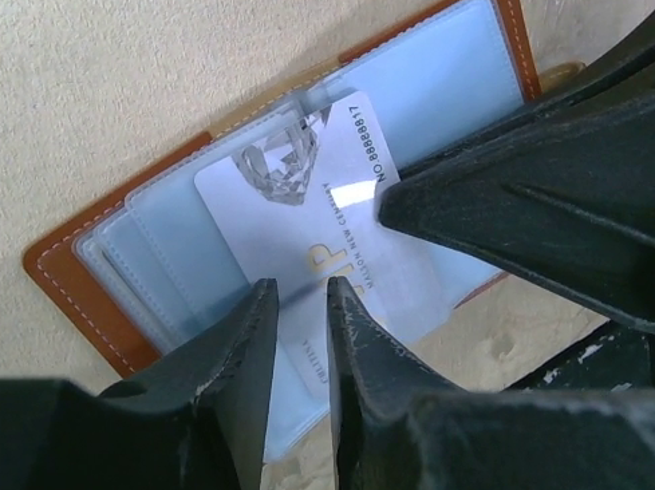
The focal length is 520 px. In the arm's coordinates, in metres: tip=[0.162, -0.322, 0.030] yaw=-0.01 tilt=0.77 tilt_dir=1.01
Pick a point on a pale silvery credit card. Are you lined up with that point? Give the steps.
Pale silvery credit card: pixel (291, 202)
Going straight down, the gripper lands at: (292, 282)
Error right in the picture ≈ 0.000 m
Error up in the picture ≈ 0.024 m
Picture right, in the arm's axes = (cos(yaw), sin(yaw)) = (cos(-0.01), sin(-0.01)) = (1.000, -0.010)
Picture up, in the arm's axes = (-sin(yaw), cos(yaw)) = (0.010, 1.000)
Move = error right * picture right + error up * picture up = 0.000 * (1.000, -0.010) + 0.024 * (0.010, 1.000) = (0.000, 0.024) m
Target = tip + move = (0.162, -0.322) + (0.000, 0.024) = (0.162, -0.298) m
Distance to move = sqrt(0.000^2 + 0.024^2) = 0.024 m
Lined up (within 0.02 m)? 0.024 >= 0.02, so no
